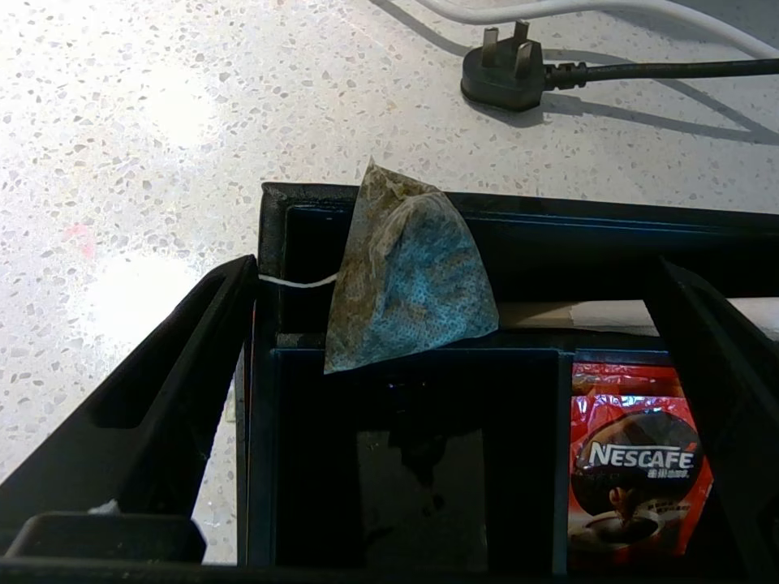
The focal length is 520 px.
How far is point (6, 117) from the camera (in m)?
0.222
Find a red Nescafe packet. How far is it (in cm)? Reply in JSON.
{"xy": [640, 469], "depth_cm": 17.0}
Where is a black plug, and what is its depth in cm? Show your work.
Pixel: (503, 66)
Endpoints: (463, 66), (544, 66)
Apparent size = 544 - 463 = 81 px
Real size ≈ 3.9 cm
Distance = focal length · real size / apparent size = 520 · 3.9 / 81 = 25.0 cm
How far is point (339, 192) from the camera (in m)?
0.126
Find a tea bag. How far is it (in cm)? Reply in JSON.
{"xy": [413, 297], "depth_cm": 11.1}
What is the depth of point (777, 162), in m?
0.286
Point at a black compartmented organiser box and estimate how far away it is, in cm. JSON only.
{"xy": [568, 250], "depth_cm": 14.9}
